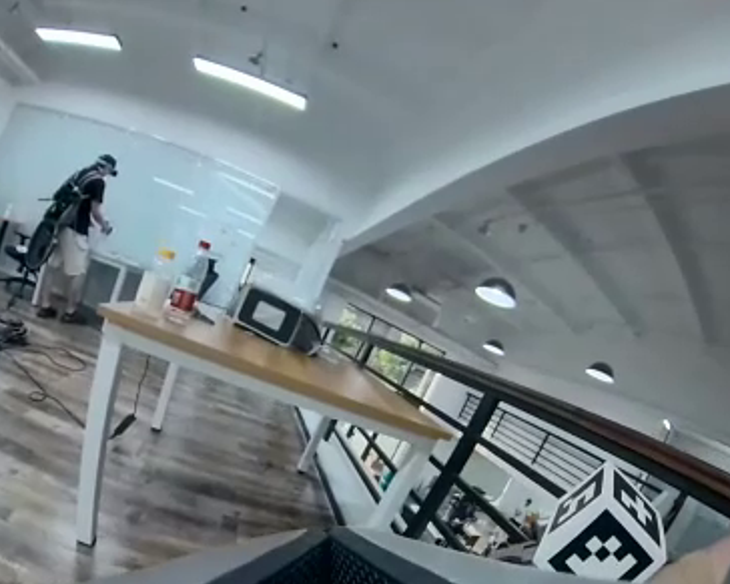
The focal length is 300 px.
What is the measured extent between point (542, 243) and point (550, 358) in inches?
142.73

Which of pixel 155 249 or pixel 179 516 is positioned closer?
pixel 179 516

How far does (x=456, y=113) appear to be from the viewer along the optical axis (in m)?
2.705

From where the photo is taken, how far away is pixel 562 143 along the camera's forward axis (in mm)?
1358

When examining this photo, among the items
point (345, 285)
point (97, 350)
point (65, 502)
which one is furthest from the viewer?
point (345, 285)

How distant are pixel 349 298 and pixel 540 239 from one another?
4075 millimetres

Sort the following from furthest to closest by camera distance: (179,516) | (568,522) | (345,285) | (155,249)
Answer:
1. (345,285)
2. (155,249)
3. (179,516)
4. (568,522)

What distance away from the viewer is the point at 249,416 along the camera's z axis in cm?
217.4

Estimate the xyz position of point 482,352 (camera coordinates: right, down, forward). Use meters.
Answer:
(3.061, 1.454, 7.620)

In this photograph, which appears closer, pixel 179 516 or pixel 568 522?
pixel 568 522

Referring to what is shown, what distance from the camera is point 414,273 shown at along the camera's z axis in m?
7.039

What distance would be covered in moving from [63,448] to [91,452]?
0.675 m

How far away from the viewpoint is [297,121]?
4.104 meters

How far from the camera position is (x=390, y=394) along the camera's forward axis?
1112 mm

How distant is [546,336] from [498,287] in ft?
15.404

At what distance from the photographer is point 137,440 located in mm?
1158

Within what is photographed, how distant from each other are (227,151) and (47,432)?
13.020 feet

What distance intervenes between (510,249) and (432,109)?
2.837 m

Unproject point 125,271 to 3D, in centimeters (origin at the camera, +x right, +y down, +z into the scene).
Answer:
(-237.0, -33.0, 258.2)

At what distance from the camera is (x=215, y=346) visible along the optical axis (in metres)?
0.665

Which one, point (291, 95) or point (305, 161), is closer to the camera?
point (291, 95)

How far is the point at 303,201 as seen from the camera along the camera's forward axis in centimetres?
420.7

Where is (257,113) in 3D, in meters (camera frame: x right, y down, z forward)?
(-1.382, -2.523, 3.963)
